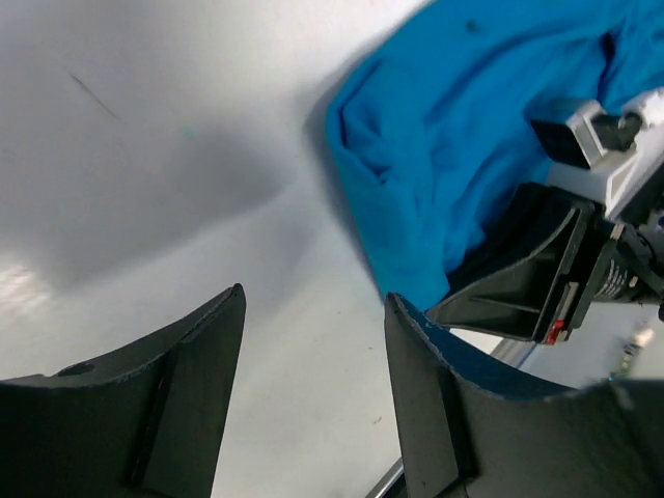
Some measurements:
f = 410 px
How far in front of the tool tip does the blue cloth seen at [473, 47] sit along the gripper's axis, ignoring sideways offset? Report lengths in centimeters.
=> About 13.4 cm.
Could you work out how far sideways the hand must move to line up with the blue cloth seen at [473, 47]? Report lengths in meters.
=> 0.078 m to the right.
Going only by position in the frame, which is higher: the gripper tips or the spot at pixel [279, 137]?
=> The spot at pixel [279, 137].
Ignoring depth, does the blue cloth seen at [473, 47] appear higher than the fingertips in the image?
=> Yes.
